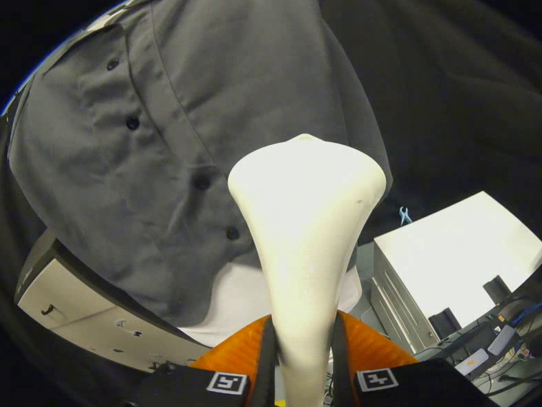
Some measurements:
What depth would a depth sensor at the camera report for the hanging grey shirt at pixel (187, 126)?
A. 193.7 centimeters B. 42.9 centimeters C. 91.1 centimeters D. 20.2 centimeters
D
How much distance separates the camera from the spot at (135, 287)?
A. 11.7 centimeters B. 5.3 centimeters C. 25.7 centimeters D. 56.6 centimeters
C
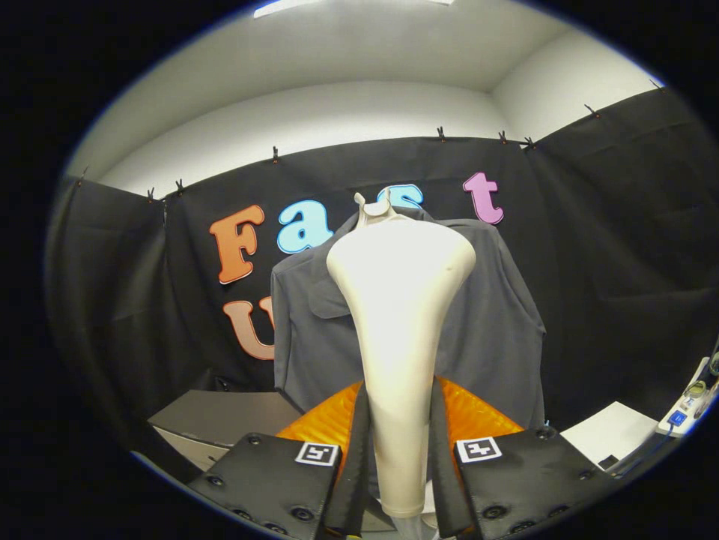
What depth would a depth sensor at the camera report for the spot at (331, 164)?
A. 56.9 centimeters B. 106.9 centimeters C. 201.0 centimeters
B
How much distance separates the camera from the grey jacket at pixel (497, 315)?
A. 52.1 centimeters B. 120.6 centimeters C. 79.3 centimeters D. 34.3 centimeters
D
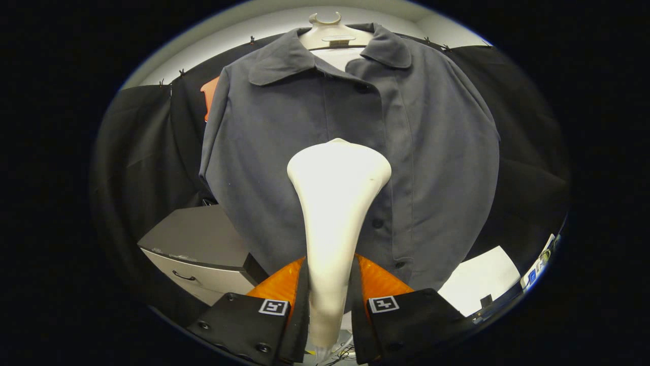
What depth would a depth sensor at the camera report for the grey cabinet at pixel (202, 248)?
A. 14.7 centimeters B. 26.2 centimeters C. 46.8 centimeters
B
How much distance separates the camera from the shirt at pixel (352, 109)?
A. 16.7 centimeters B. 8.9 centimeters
A
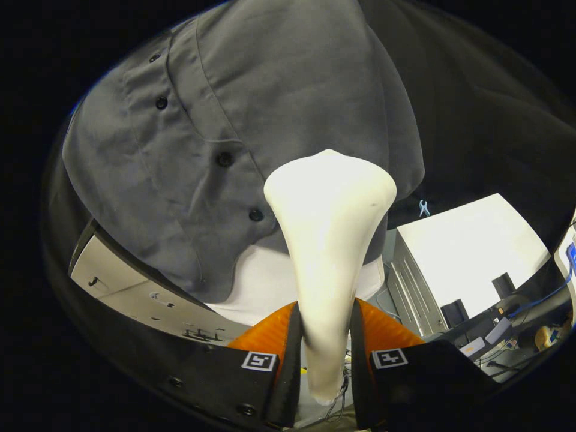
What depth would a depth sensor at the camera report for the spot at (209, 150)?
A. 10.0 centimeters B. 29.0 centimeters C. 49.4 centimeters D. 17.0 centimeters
D
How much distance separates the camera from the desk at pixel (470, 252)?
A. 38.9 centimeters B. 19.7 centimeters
A
